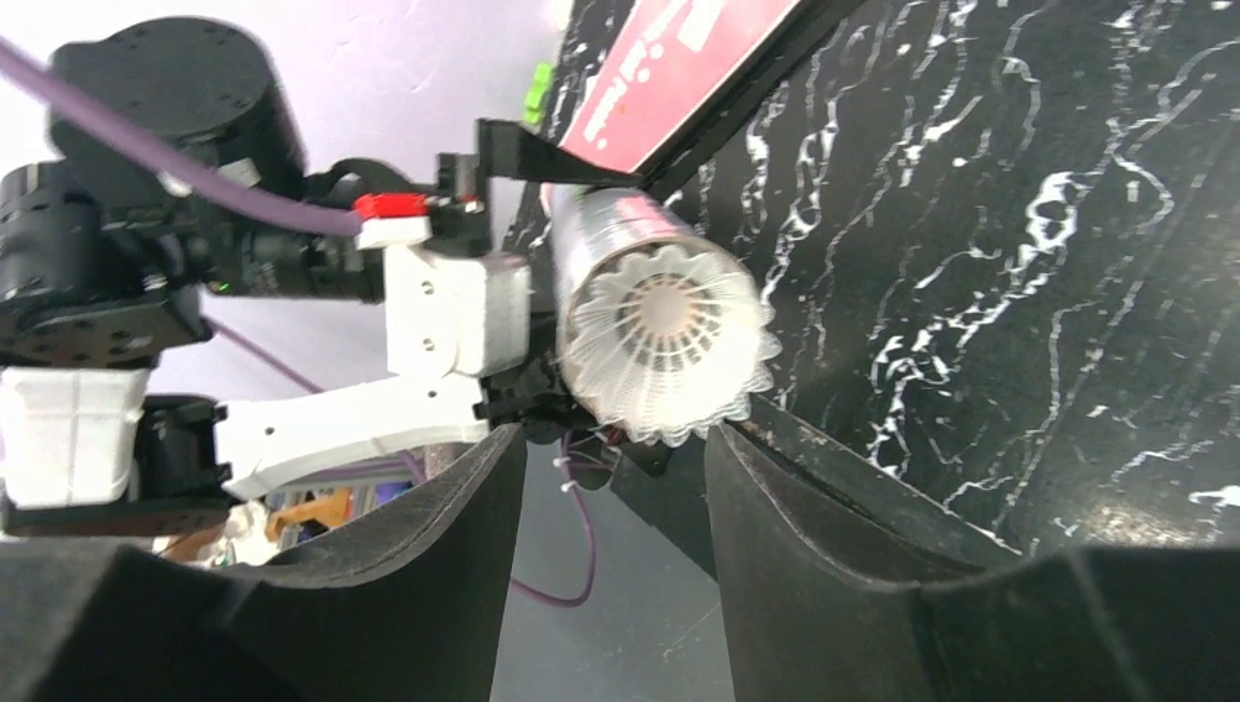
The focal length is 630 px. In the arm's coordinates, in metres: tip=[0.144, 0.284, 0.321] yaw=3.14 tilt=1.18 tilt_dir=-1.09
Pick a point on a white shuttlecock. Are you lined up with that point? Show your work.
White shuttlecock: pixel (668, 347)
Going straight down, the gripper lands at: (1033, 428)
Offset right in the picture ≈ -0.039 m
Offset up in the picture ≈ 0.030 m
Picture right, in the arm's axes = (cos(yaw), sin(yaw)) = (cos(3.14), sin(3.14)) = (-1.000, 0.002)
Picture up, in the arm's axes = (-sin(yaw), cos(yaw)) = (-0.002, -1.000)
Move = offset right × picture right + offset up × picture up = -0.039 × (-1.000, 0.002) + 0.030 × (-0.002, -1.000) = (0.039, -0.030) m
New position = tip + move = (0.144, 0.284) + (0.039, -0.030) = (0.183, 0.254) m
Length of the move = √(0.039² + (-0.030)²) = 0.049 m
Lined up (within 0.02 m)? 0.049 ≥ 0.02, so no
